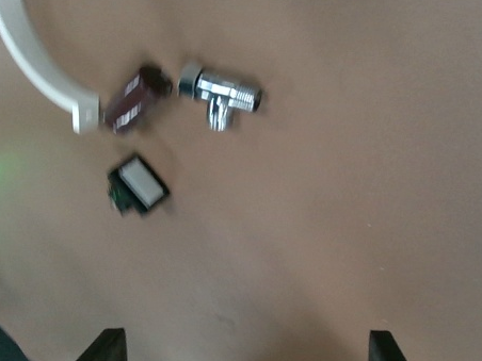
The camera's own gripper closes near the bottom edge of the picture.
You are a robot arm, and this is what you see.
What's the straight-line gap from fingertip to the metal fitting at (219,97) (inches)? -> 7.2 inches
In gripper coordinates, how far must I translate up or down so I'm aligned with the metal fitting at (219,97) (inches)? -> 4.7 inches up
